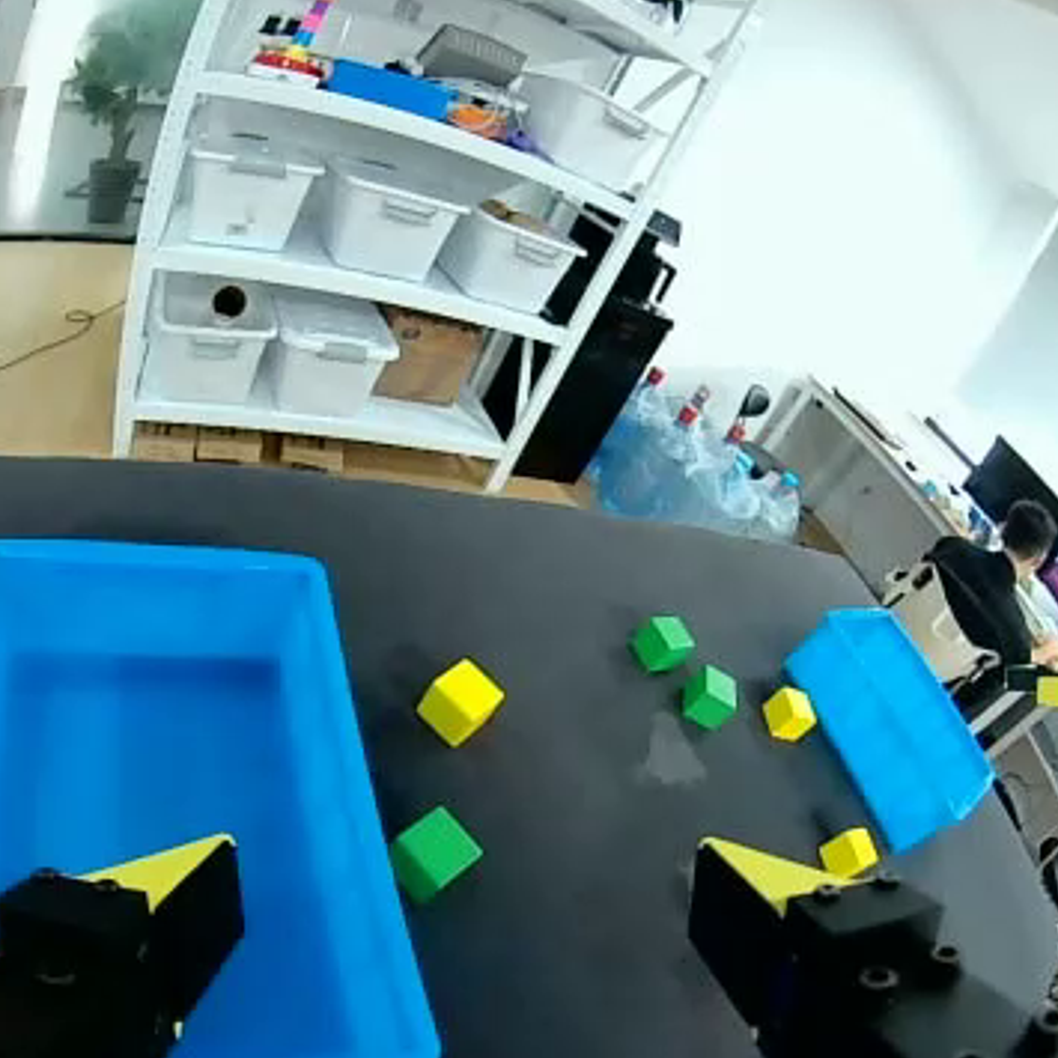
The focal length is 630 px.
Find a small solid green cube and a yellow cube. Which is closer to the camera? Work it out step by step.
Small solid green cube: pixel (710, 695), depth ≈ 42.1 cm
Yellow cube: pixel (466, 695), depth ≈ 33.1 cm
Depths: 33.1 < 42.1
Answer: yellow cube
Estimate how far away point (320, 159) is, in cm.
120.0
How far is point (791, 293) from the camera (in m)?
2.14
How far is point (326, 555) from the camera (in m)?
0.40
